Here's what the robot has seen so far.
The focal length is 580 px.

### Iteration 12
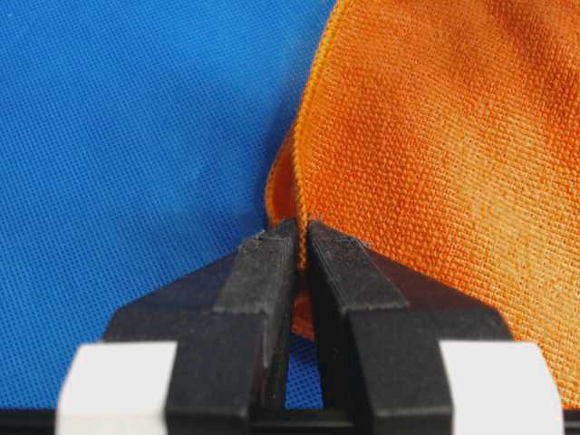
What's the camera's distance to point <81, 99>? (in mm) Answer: 194 mm
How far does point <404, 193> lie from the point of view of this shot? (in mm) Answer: 180 mm

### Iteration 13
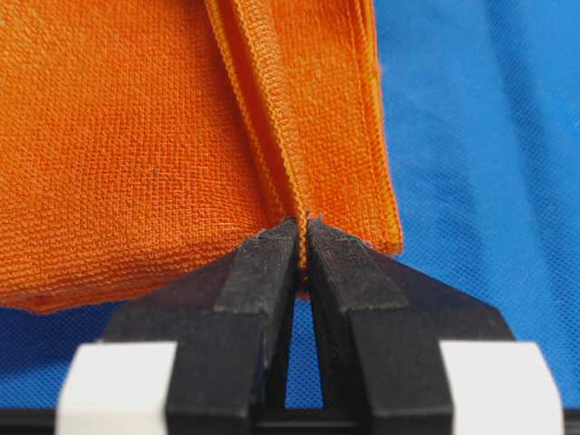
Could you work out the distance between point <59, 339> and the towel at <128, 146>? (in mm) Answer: 68 mm
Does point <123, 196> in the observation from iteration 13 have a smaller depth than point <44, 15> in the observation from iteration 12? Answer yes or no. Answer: yes
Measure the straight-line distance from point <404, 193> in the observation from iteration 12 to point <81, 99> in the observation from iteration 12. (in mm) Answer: 112 mm
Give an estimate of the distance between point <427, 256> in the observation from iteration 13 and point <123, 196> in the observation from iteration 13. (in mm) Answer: 99 mm
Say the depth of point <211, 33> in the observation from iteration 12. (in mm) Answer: 200 mm
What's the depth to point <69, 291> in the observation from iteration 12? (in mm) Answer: 175 mm
